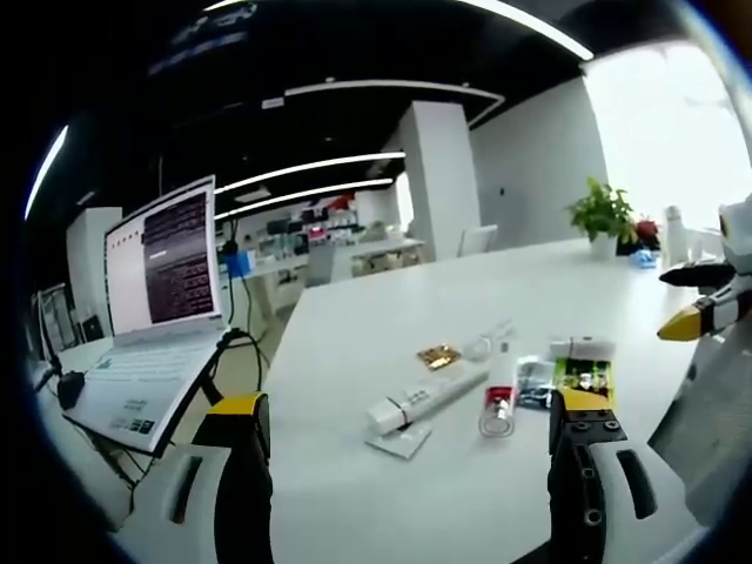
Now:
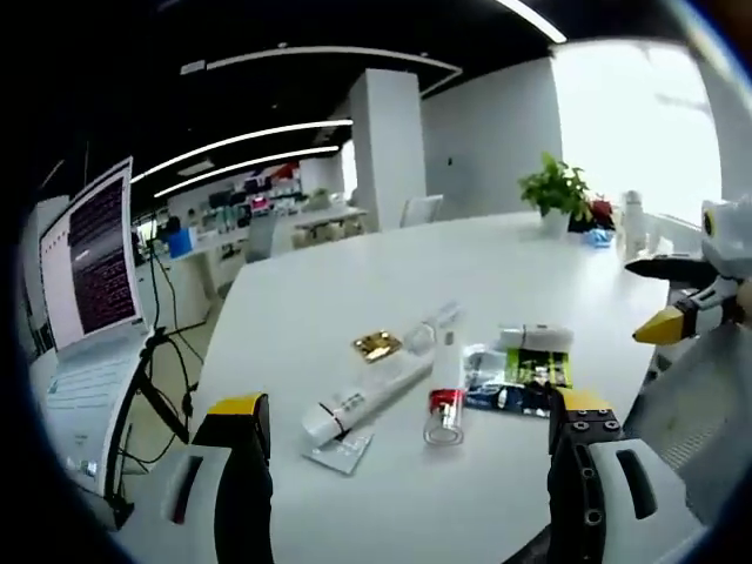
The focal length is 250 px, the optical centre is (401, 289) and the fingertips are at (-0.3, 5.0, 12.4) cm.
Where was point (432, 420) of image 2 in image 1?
[488, 412]
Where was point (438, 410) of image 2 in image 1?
[494, 405]
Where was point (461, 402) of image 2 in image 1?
[513, 399]
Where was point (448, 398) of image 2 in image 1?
[503, 393]
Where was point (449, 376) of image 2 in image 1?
[504, 377]
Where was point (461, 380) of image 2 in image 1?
[514, 382]
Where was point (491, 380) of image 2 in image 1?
[541, 384]
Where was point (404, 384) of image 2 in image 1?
[464, 386]
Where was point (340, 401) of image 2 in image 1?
[406, 396]
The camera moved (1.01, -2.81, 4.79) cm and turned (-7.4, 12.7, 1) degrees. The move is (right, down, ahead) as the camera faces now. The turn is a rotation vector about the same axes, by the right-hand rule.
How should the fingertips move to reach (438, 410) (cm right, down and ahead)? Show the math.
Match in image 1: (494, 405)
Lens distortion: large, but it has little effect on this depth
Without the rotation = (494, 405) rotated by (7.4, -12.7, -1) degrees = (433, 362)
Shift in y = 362 - 410 = -48 px
Pixels from centre = 362 - 289 = 73 px
Depth = (focal length × move down - pixels from centre × move ahead) / shift = (250 × (-2.81) - 73 × 4.79) / (-48) = (-702.5 - 349.67) / (-48) = -1052.17 / (-48) = 21.9 cm
Right of the camera ≈ 3.6 cm
Down from the camera ≈ 11.7 cm
Offset = (right, down, depth) - fingertips = (3.6, 11.7, 21.9) - (-0.3, 5.0, 12.4) = (3.9, 6.7, 9.5) cm
Between the fingers? no
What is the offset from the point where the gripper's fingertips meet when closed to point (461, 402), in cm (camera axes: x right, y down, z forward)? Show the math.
Match in image 1: (513, 399)
Lens distortion: too large to triangulate
Depth ≈ 23.3 cm
Right of the camera ≈ 6.2 cm
Down from the camera ≈ 11.7 cm
Offset = (right, down, depth) - fingertips = (6.2, 11.7, 23.3) - (-0.3, 5.0, 12.4) = (6.5, 6.7, 10.9) cm
Between the fingers? no
